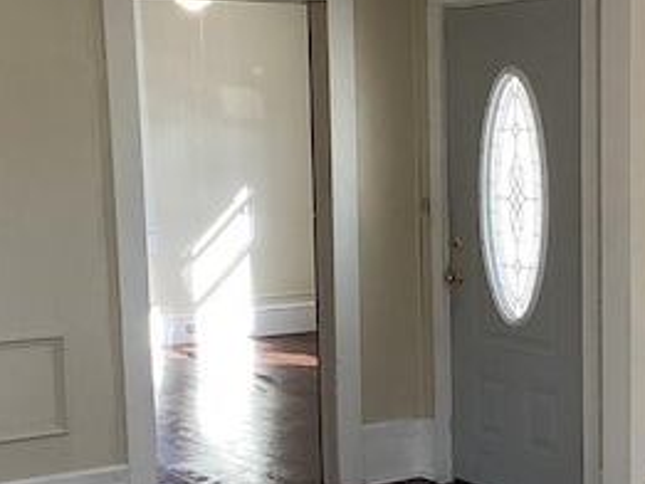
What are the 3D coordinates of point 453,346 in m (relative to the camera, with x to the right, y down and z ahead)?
(0.57, 0.46, 5.84)

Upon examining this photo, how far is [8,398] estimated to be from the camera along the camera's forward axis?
5159mm

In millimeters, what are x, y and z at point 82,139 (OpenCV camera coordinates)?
(-884, -379, 5211)

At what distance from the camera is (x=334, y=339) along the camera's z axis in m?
5.81

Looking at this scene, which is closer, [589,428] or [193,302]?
[589,428]

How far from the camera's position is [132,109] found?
5.27m

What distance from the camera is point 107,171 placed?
5.25 metres

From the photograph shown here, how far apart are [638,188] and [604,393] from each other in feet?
2.57

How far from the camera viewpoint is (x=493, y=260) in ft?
18.3

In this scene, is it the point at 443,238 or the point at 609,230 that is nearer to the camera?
the point at 609,230

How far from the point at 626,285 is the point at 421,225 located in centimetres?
149

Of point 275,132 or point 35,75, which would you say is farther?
point 275,132

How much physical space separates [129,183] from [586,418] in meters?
1.96

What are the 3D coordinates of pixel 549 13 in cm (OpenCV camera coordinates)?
(87, -88, 514)

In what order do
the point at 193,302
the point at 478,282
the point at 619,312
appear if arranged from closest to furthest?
the point at 619,312 → the point at 478,282 → the point at 193,302

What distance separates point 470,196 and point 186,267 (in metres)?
4.48

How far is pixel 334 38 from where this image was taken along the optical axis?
5.69m

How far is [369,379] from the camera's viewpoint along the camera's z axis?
233 inches

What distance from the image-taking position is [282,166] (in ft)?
33.2

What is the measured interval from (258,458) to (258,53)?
13.6 feet

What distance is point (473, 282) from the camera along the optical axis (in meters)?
5.68

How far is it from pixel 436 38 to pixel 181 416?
280 centimetres

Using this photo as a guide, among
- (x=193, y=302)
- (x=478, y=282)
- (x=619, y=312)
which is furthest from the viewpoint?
(x=193, y=302)
